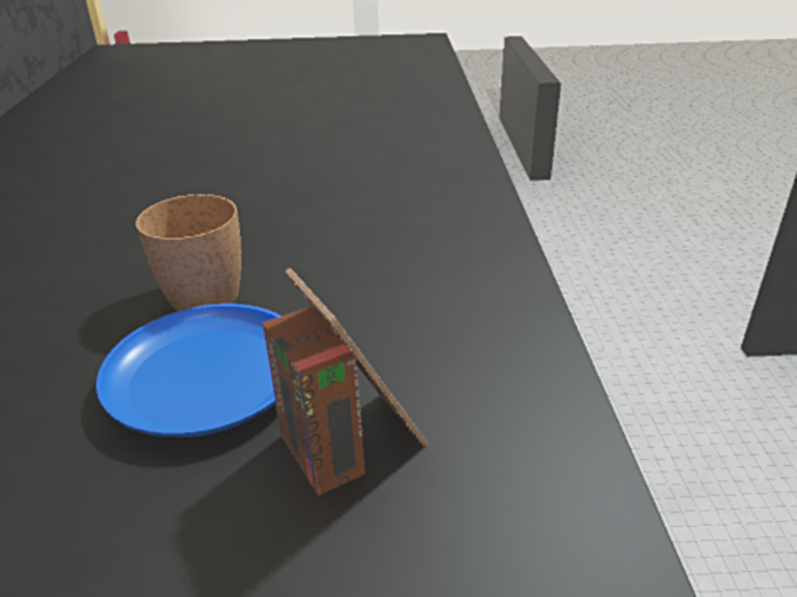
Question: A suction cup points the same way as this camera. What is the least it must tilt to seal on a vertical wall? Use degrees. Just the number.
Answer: 34

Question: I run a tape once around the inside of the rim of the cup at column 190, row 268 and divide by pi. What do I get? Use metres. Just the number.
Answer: 0.09

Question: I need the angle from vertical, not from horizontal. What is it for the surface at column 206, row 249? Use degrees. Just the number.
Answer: 2

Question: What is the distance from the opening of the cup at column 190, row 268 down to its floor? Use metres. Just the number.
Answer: 0.08

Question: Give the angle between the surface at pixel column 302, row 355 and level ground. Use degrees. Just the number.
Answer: 0

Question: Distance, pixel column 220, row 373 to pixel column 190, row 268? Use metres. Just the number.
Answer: 0.11

